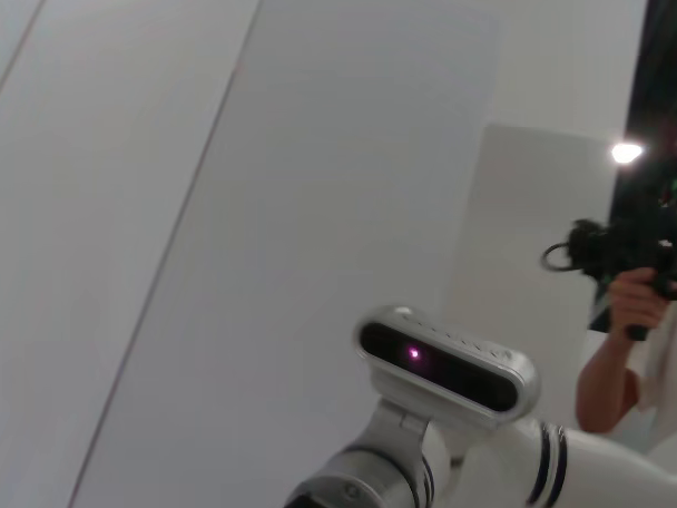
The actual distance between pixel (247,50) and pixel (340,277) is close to 37.6 centimetres.
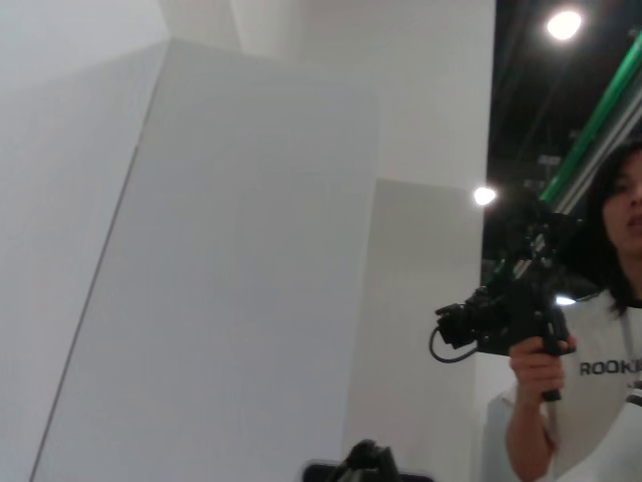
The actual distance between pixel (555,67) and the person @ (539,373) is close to 306.6 centimetres.
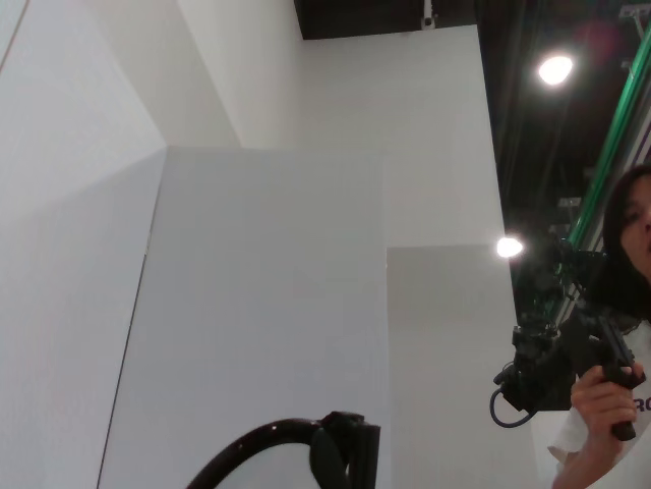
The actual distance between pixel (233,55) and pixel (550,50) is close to 219.9 centimetres.
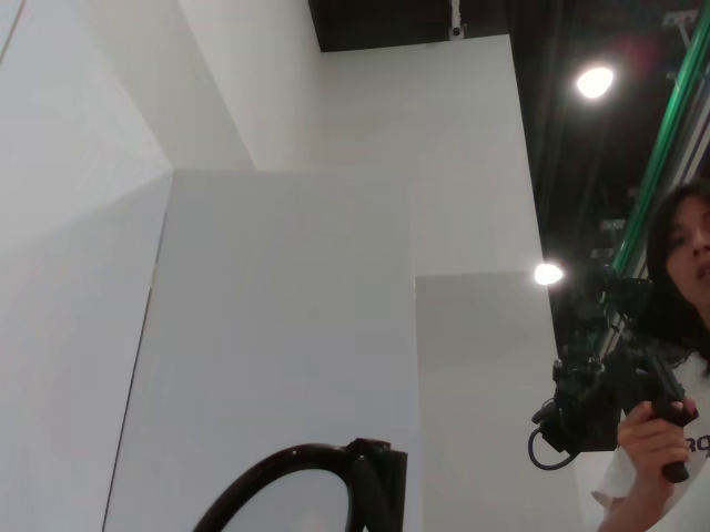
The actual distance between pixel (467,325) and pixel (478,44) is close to 115.8 centimetres.
